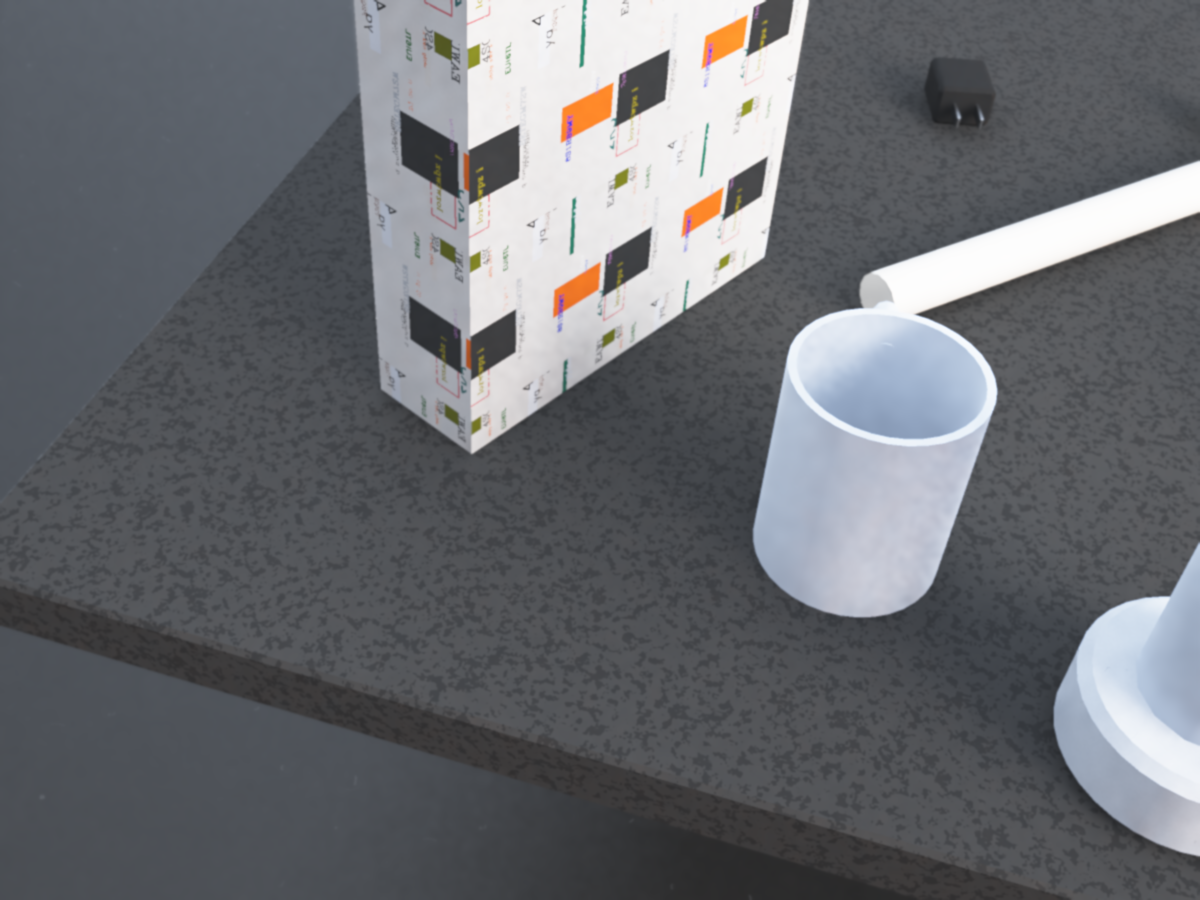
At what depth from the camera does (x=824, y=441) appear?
1.520 feet

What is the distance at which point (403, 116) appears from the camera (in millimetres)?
478

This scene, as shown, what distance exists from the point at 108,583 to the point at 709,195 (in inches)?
11.63

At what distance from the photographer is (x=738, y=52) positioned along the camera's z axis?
22.02 inches

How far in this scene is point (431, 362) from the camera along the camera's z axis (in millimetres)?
547

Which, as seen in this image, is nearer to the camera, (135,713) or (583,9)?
(583,9)

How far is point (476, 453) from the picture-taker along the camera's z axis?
1.847ft

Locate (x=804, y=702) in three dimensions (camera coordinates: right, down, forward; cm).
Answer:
(7.2, 8.9, 48.3)

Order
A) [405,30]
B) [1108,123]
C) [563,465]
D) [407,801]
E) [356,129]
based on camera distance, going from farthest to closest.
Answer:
[407,801] > [1108,123] > [356,129] > [563,465] > [405,30]

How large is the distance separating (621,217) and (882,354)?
121mm

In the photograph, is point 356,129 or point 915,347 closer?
point 915,347

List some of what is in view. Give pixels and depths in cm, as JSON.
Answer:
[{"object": "charger", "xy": [959, 91], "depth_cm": 75.9}]

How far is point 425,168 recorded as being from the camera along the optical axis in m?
0.48

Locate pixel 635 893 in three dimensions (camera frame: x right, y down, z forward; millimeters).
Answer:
(28, 351, 1086)

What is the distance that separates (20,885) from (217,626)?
70.4 centimetres

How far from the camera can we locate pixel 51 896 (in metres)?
1.06

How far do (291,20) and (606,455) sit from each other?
5.622ft

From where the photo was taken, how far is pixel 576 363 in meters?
0.59
